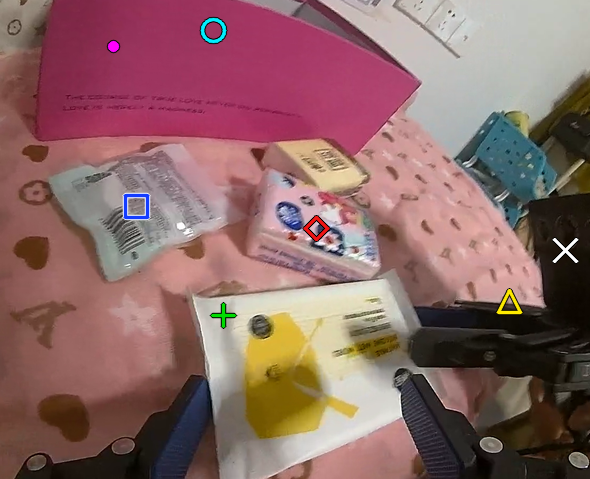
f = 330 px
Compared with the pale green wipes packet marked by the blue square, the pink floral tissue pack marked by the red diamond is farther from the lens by three centimetres.
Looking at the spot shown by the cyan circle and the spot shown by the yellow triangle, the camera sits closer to the spot shown by the cyan circle.
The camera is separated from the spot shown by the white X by thirteen centimetres.
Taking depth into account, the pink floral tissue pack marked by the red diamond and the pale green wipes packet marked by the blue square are nine centimetres apart.
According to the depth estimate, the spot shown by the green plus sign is thirteen centimetres from the camera.
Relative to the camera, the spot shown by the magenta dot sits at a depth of thirteen centimetres.
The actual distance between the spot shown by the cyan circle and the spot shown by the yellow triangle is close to thirty-six centimetres.
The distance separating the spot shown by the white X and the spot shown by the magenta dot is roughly twenty-six centimetres.
